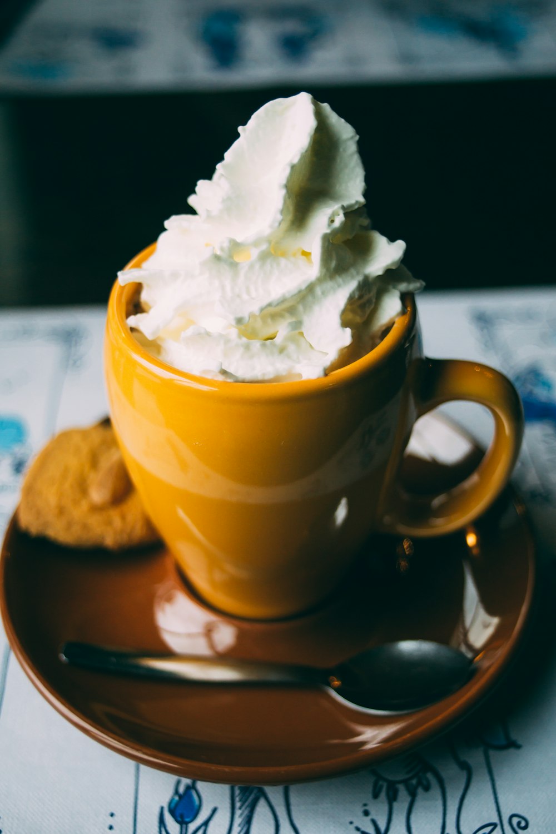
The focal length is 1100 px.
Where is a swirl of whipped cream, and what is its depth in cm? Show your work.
Position in the image: (271, 255)
Opposite edges: (193, 373), (353, 130)
Span in pixels = sqrt((353 - 193)^2 + (373 - 130)^2) = 291 px
Actual span ≈ 7.7 cm
Distance = focal length * actual span / span in pixels = 1100 * 7.7 / 291 = 29.1 cm
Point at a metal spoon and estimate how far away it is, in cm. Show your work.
Position in the image: (349, 680)
Opposite edges: (63, 660), (469, 676)
Span in pixels = sqrt((469 - 63)^2 + (676 - 660)^2) = 406 px
Actual span ≈ 11.1 cm
Distance = focal length * actual span / span in pixels = 1100 * 11.1 / 406 = 30.1 cm
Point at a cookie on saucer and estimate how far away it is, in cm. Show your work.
Position in the image: (83, 494)
Opposite edges: (40, 452), (138, 545)
Span in pixels = sqrt((138 - 40)^2 + (545 - 452)^2) = 135 px
Actual span ≈ 4.3 cm
Distance = focal length * actual span / span in pixels = 1100 * 4.3 / 135 = 35.0 cm
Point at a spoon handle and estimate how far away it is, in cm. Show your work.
Position in the image: (187, 667)
Opposite edges: (59, 655), (324, 680)
Span in pixels = sqrt((324 - 59)^2 + (680 - 655)^2) = 266 px
Actual span ≈ 7.3 cm
Distance = focal length * actual span / span in pixels = 1100 * 7.3 / 266 = 30.2 cm
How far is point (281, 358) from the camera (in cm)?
28.3
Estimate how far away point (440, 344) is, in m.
0.45
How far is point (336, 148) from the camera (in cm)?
30.3
